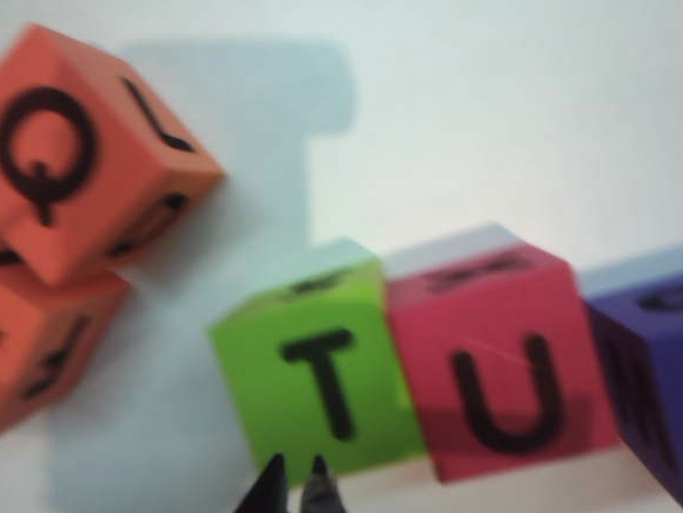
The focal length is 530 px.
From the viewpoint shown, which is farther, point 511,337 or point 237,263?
point 237,263

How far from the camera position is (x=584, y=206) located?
0.179 m

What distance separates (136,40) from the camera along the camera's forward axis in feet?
0.621

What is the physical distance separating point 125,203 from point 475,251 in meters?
0.114

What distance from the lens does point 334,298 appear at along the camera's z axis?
144 mm

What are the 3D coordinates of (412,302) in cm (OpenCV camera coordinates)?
(2.0, 1.3, 14.7)

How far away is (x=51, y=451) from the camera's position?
0.216 metres

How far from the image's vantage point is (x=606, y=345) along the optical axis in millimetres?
165

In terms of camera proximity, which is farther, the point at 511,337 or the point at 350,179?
the point at 350,179

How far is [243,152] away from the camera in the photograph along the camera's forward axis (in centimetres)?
19.1

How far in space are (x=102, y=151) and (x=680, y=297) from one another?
0.169 metres

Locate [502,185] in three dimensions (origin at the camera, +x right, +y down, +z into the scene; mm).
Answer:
(55, -24, 182)

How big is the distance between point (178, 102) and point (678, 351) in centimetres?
17.4

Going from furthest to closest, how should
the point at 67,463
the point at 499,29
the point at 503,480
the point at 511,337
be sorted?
the point at 67,463, the point at 503,480, the point at 499,29, the point at 511,337

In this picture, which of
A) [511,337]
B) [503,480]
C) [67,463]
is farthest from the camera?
[67,463]

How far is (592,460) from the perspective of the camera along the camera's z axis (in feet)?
0.625

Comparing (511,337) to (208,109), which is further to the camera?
(208,109)

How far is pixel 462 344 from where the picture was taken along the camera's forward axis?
0.460 ft

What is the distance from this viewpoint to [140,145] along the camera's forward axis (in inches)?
5.73

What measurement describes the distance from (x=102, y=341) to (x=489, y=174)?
0.158 m

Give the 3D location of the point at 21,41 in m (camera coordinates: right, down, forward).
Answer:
(-0.085, -0.057, 0.143)

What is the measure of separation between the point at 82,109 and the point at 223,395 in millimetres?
113

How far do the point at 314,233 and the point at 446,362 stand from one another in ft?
0.239
